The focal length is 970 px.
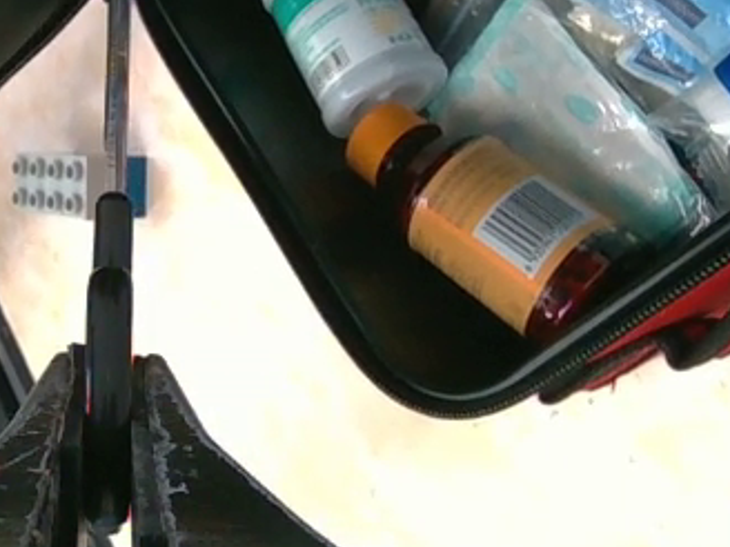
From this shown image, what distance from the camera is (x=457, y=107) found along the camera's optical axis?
0.35m

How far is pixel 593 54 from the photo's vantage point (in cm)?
31.1

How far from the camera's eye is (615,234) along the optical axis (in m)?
0.30

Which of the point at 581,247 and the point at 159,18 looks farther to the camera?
the point at 159,18

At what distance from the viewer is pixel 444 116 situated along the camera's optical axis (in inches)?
13.76

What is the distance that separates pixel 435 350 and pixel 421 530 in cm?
13.0

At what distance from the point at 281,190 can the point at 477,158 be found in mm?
62

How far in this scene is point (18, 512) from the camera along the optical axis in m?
0.08

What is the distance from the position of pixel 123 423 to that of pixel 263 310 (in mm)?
326

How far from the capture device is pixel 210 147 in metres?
0.45

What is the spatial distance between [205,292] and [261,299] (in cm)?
3.7

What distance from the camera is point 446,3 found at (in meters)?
0.34

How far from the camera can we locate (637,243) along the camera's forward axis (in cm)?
30.3

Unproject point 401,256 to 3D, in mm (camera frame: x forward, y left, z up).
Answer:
(322, -10, 6)

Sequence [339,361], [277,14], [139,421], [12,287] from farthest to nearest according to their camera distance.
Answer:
[12,287] > [339,361] > [277,14] > [139,421]

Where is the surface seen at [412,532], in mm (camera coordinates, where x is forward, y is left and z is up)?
(401, -17, -103)

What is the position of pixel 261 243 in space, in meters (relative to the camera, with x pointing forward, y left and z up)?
(0.436, 0.048, 0.014)

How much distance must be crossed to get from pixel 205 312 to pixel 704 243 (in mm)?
269

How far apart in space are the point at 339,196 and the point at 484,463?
11.9 cm

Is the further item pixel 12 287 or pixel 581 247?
pixel 12 287

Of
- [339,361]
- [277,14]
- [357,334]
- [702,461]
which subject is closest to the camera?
[357,334]

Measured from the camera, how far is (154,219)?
0.48 metres

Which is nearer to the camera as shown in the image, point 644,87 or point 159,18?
point 644,87
